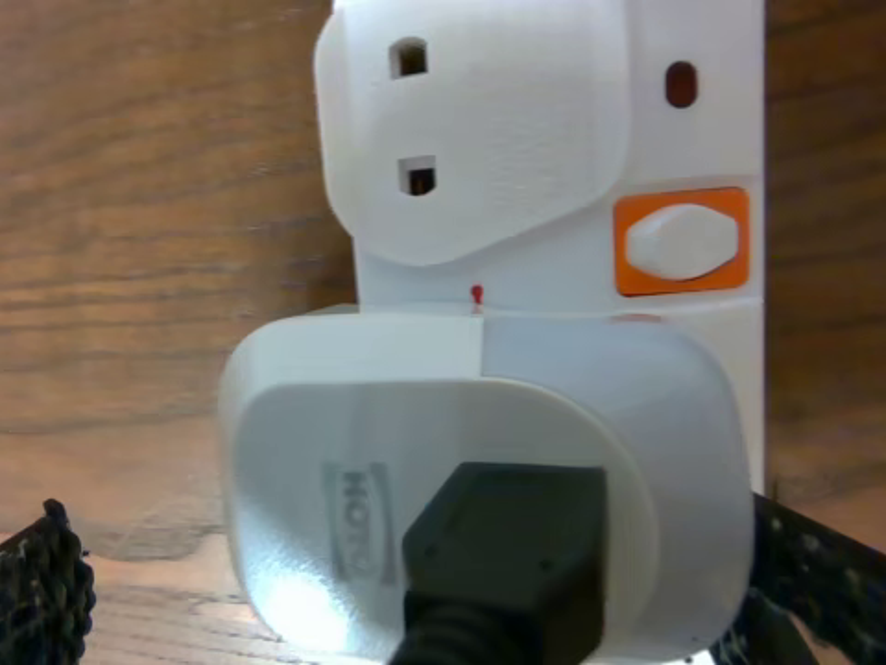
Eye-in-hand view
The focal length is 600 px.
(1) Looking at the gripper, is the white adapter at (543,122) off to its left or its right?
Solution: Right, I think.
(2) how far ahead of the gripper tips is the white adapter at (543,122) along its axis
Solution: Approx. 2.2 centimetres.
